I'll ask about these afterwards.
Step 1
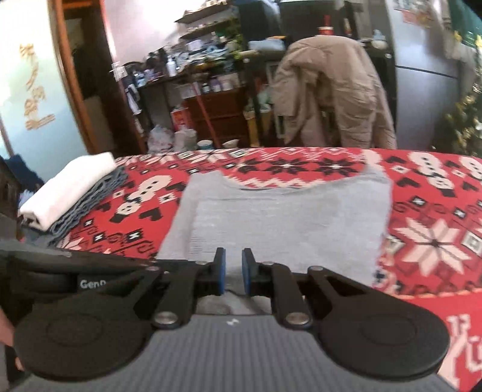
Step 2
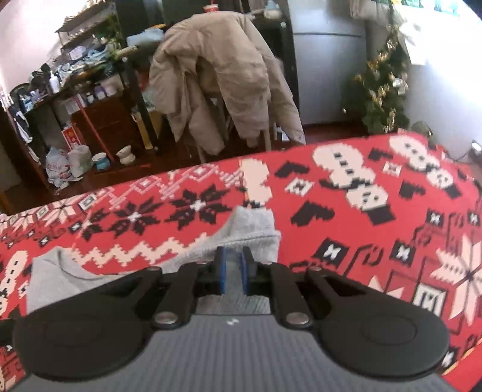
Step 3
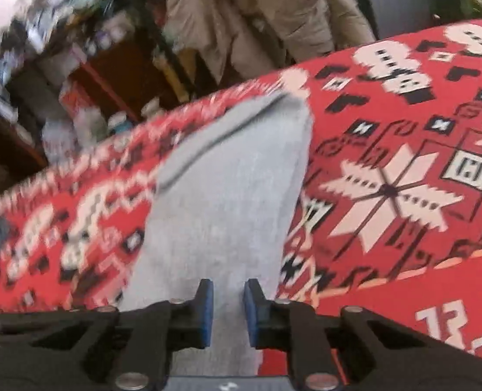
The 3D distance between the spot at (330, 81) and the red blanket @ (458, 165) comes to 183 millimetres.
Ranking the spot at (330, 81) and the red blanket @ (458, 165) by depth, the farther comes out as the spot at (330, 81).
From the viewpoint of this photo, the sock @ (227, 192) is 213 millimetres away.
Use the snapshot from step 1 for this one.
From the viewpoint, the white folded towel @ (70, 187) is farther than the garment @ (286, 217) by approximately 107 millimetres.
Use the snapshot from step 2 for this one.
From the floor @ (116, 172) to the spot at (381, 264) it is 1610 millimetres.
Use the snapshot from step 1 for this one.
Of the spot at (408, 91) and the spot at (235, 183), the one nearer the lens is the spot at (235, 183).
